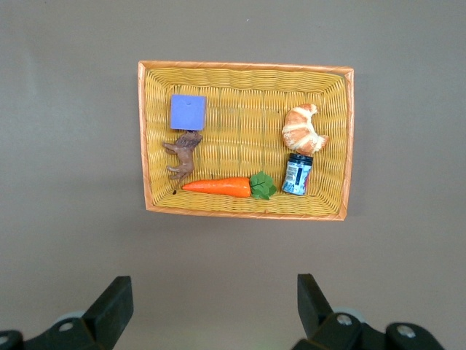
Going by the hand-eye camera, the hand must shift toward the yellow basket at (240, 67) up.
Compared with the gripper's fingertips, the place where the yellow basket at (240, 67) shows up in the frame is higher.
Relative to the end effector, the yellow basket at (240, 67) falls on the right.
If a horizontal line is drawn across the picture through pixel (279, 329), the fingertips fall above it.
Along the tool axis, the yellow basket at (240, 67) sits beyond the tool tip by 36.8 centimetres.
